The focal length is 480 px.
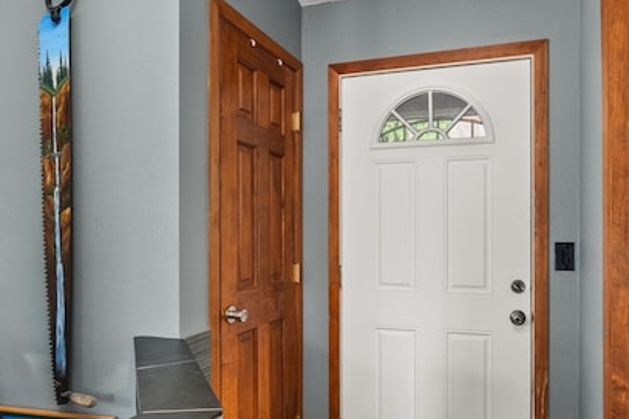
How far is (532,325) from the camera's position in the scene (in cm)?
203

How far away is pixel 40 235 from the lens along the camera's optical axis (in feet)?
6.08

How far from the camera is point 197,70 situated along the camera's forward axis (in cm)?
176

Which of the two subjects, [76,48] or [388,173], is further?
[388,173]

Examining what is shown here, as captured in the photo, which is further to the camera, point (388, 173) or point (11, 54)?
point (388, 173)

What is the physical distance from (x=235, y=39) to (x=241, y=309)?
1064 millimetres

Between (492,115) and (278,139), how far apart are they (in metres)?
0.99

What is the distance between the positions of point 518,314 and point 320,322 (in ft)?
3.14

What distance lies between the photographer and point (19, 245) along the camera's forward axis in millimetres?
1892

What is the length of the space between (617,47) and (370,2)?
4.33 ft

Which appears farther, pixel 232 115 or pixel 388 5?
pixel 388 5

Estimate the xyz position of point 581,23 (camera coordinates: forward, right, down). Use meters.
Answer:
(1.98, 1.14, -0.79)

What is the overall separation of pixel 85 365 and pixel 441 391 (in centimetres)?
147

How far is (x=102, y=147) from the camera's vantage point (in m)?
1.77

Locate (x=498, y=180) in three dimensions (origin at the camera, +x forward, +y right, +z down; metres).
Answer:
(2.12, 0.83, -0.13)

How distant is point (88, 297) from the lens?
176cm

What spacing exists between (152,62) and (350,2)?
118cm

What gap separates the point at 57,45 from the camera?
182cm

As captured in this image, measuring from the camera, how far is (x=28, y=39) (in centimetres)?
194

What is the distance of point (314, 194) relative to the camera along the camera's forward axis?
8.08 feet

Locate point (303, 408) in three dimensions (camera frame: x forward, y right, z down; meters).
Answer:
(2.44, -0.05, 1.02)
